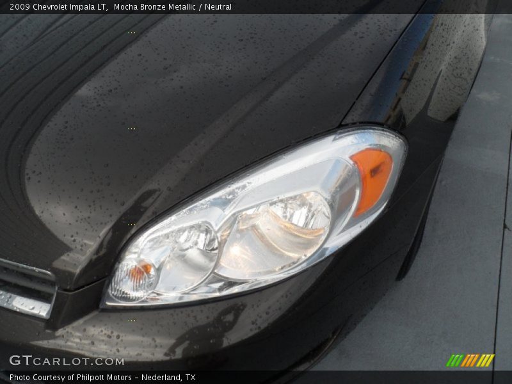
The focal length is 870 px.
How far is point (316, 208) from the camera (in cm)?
137.2
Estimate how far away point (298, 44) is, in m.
1.54
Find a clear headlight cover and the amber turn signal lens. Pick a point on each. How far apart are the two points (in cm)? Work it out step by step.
Clear headlight cover: at (262, 221), depth ≈ 137.1 cm
Amber turn signal lens: at (372, 176), depth ≈ 141.7 cm
Difference across the image ≈ 19.4 cm
Depth difference = 141.7 - 137.1 = 4.6 cm
Total distance = √(difference across the image² + depth difference²) = √(19.4² + 4.6²) = 19.9 cm
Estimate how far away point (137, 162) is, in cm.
136.7
